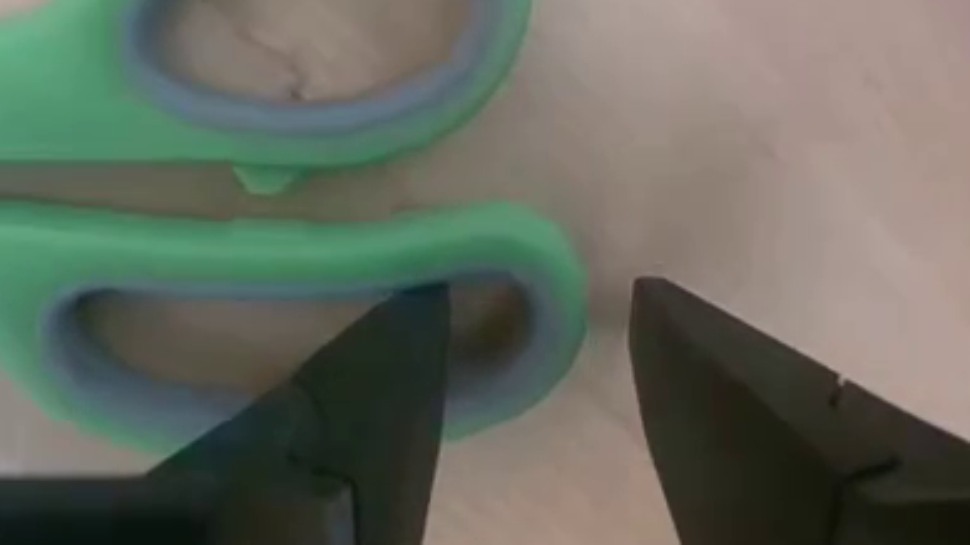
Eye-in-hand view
### From where the fingers are now, what move reaches the green-handled scissors at x=41, y=88? Give all three directions.
Shift 2.2 inches to the left, 1.4 inches up and 0.5 inches back.

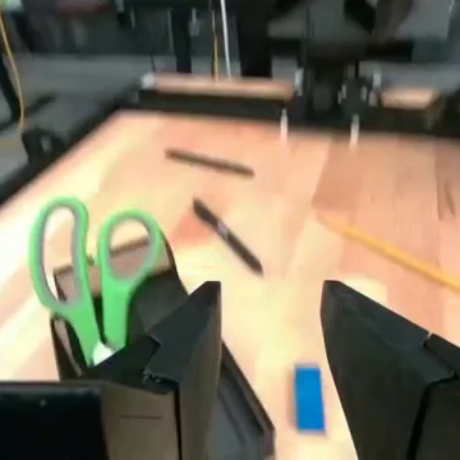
### From where the fingers are now, what move reaches the green-handled scissors at x=76, y=311? Give all three directions.
Shift 4.0 inches to the left, 2.9 inches down and 4.9 inches forward.

